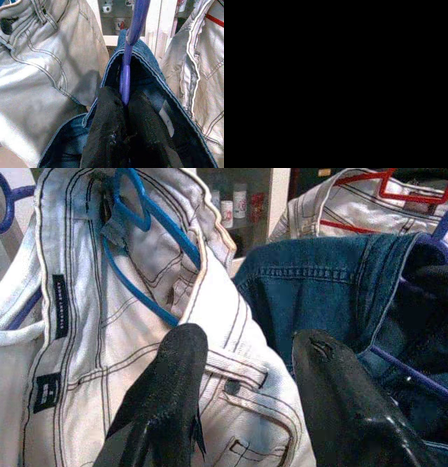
point (216,76) camera range: 254 mm
point (30,144) → point (216,76) length: 323 mm
z offset point (188,67) from point (24,8): 78 mm
estimated 3D distance, point (38,73) to point (188,67): 256 mm
point-to-point distance point (193,130)–point (49,81): 214 mm
depth to point (193,130): 84 mm
point (49,81) distance from lens: 233 mm
